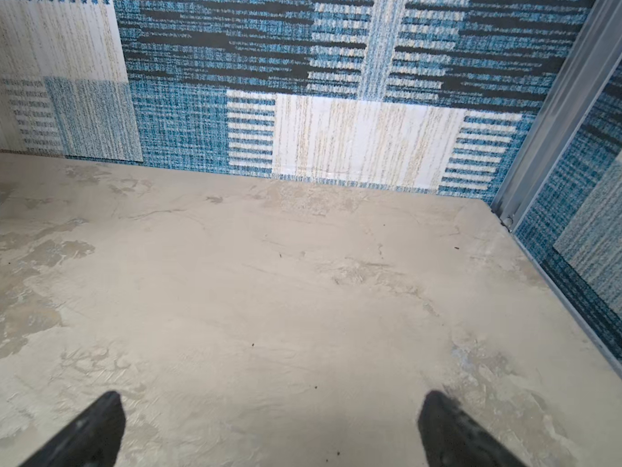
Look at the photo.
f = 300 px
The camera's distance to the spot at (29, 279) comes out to 25 cm.
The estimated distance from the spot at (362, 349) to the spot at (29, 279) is 31 cm.
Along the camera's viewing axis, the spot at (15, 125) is 43 cm out.
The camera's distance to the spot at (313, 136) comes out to 45 cm.
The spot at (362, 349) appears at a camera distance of 25 cm.
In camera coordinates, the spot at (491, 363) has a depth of 26 cm.
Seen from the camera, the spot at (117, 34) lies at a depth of 38 cm.
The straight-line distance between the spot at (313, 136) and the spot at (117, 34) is 29 cm.
